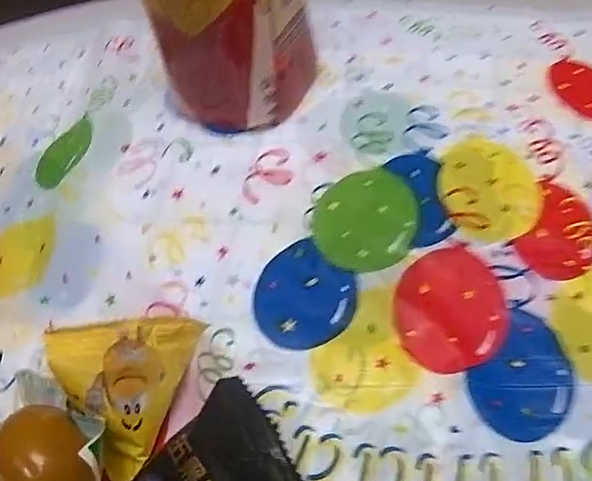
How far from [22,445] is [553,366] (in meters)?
0.192

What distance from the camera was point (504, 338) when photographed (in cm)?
21.2

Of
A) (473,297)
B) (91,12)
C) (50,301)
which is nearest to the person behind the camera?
(473,297)

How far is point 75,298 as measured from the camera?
25.0cm

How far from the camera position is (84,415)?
190mm

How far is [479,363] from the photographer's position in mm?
208

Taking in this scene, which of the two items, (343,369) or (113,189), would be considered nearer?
(343,369)

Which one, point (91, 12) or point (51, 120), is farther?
point (91, 12)

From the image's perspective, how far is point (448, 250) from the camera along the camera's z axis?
0.237m

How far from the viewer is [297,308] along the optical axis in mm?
231

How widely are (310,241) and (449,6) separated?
7.46 inches

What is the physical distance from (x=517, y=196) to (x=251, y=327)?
0.126 metres

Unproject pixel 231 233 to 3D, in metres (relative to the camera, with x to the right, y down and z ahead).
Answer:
(-0.027, -0.003, 0.258)

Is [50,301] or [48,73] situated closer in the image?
[50,301]

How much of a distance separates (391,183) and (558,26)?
0.165 m

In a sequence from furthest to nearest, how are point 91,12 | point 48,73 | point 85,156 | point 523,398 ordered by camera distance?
point 91,12 > point 48,73 > point 85,156 > point 523,398

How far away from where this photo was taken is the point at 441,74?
0.300 m

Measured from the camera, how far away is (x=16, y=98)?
1.149 feet

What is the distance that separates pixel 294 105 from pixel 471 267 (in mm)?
122

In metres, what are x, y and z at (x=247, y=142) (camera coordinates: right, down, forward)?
(-0.023, -0.048, 0.288)

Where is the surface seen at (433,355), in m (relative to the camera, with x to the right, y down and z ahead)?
(0.050, 0.041, 0.212)

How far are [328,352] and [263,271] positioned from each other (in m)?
0.045

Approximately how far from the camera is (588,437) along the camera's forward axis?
18.6 cm
